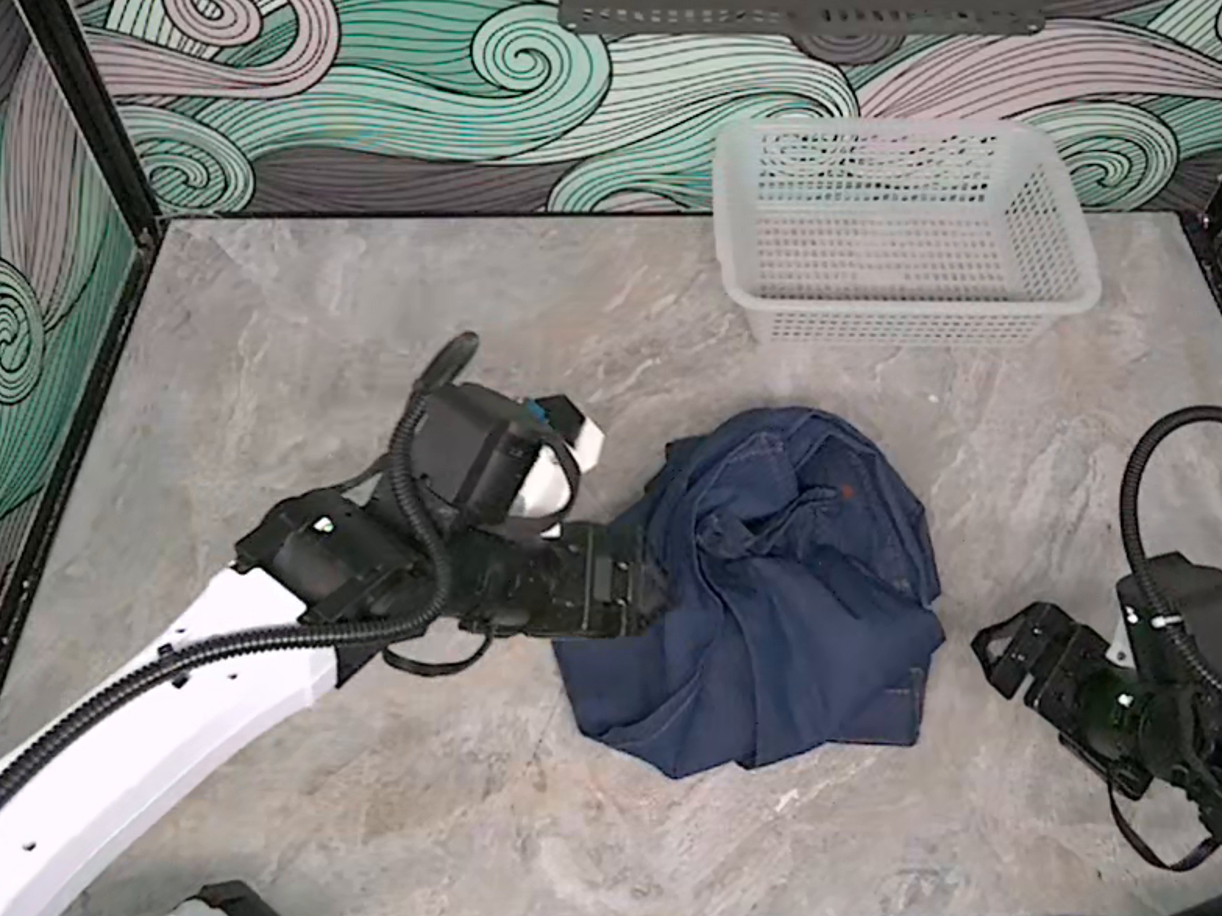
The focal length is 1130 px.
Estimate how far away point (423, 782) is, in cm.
85.8
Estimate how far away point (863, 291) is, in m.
1.179
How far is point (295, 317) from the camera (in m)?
1.161
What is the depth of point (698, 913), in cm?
79.8
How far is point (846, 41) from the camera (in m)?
1.140
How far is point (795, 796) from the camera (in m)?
0.853
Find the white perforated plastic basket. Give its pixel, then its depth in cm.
(832, 230), 123.9 cm
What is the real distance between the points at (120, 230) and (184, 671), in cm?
89.6
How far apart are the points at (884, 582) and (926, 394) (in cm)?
25.5
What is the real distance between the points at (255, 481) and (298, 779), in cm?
28.3
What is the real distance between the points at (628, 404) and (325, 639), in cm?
59.3
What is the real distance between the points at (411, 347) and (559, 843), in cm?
50.0
